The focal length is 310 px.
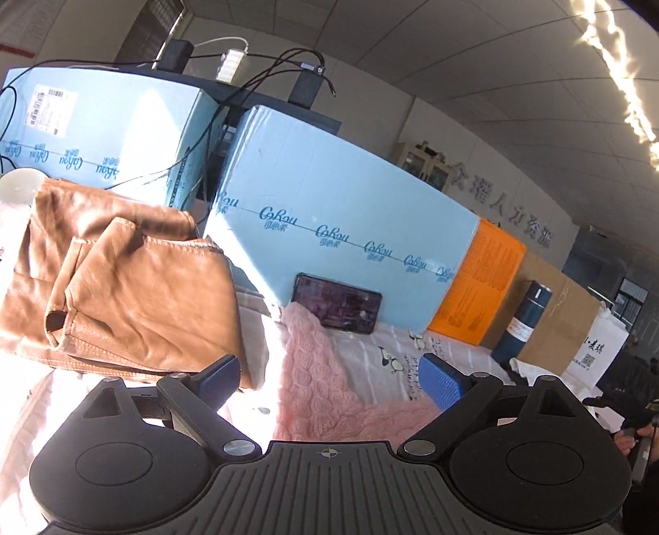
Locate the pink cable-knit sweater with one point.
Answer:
(330, 395)

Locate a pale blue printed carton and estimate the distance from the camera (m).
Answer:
(350, 206), 0.439 m

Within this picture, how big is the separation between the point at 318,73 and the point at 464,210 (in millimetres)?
353

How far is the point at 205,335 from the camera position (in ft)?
0.838

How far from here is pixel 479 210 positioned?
4.384m

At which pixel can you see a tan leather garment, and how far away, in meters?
(136, 296), 0.245 meters

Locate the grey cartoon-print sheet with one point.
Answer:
(396, 350)

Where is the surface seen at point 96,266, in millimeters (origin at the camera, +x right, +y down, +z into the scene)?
(-213, -15, 221)

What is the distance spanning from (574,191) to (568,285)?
178.02 inches

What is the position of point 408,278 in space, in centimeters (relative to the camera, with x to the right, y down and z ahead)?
(13.8, -0.8, 53.7)

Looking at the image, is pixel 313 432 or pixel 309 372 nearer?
pixel 313 432

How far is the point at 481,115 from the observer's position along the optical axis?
3.164 meters

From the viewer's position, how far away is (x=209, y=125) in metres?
0.362

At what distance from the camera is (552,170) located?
135.97 inches

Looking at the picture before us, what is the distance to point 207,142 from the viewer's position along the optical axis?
1.180 ft

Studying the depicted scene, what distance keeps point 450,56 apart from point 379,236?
292.4cm

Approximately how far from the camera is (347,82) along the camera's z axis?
346.0cm

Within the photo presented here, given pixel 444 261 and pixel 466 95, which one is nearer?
pixel 444 261

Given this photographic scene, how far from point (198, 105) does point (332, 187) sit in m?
0.219

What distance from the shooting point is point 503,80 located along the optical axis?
6.959 ft

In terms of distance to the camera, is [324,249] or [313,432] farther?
[324,249]
